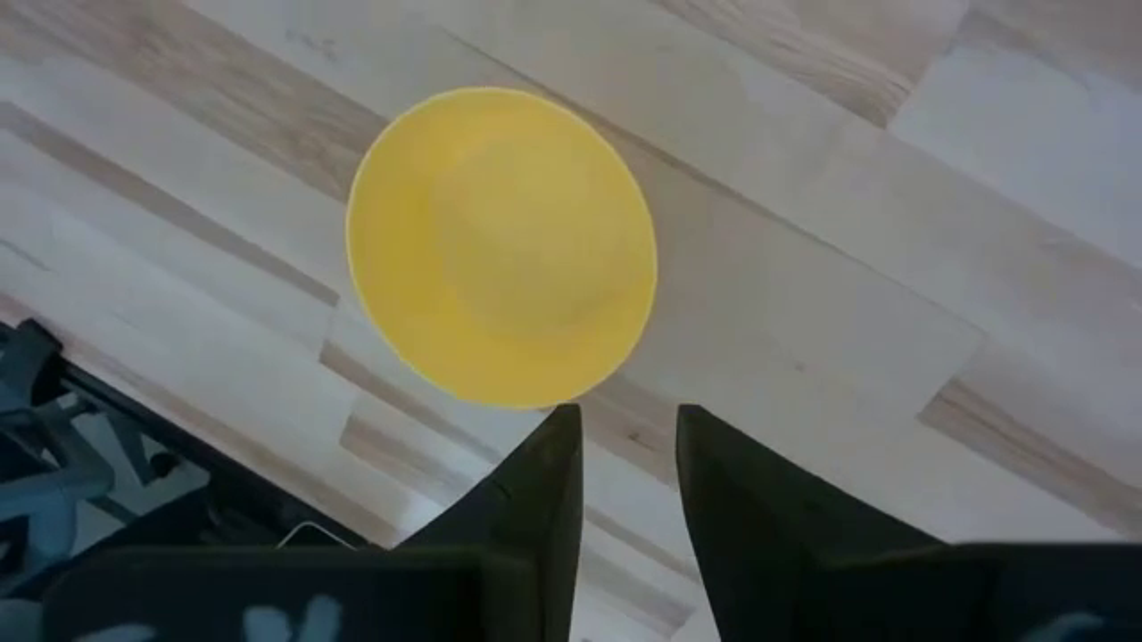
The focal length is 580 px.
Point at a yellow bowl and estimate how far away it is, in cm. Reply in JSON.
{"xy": [502, 230], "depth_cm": 23.9}
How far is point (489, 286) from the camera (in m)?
0.25
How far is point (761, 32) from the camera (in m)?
0.20
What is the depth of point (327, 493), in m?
0.34
